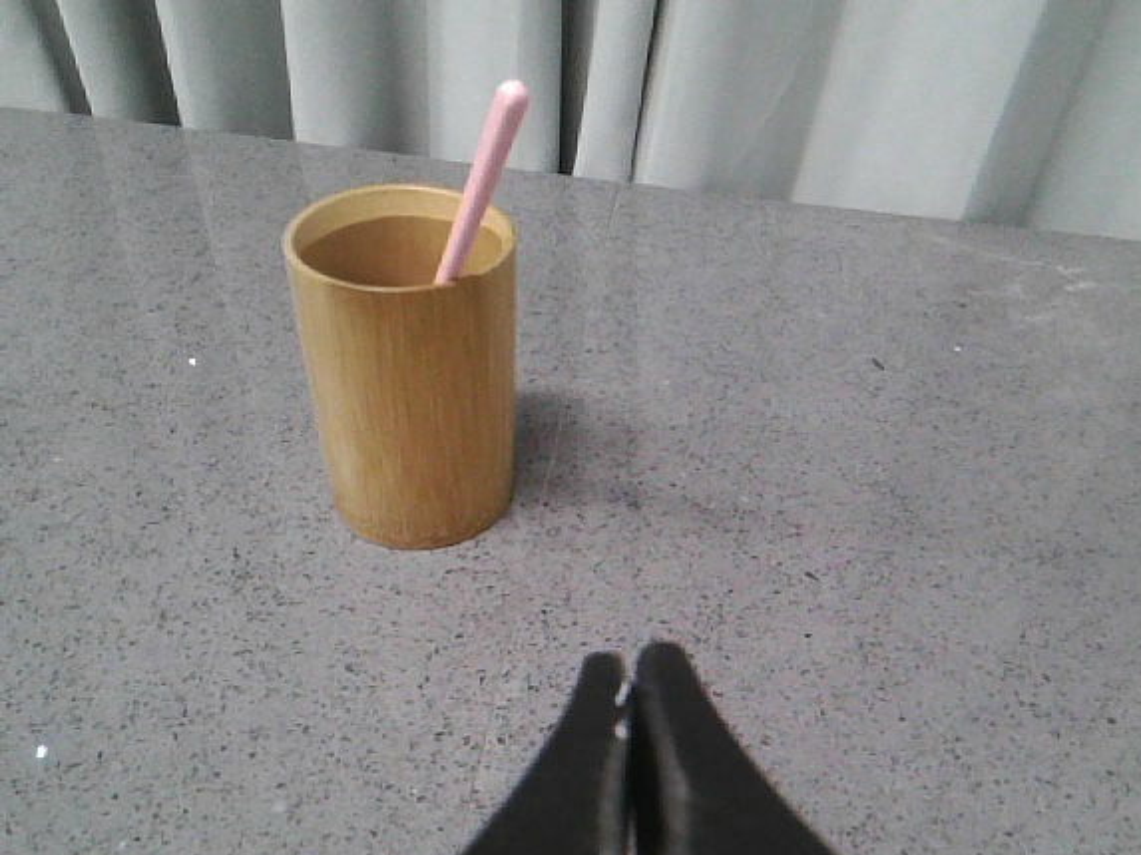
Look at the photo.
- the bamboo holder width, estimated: 8 cm
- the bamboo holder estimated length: 15 cm
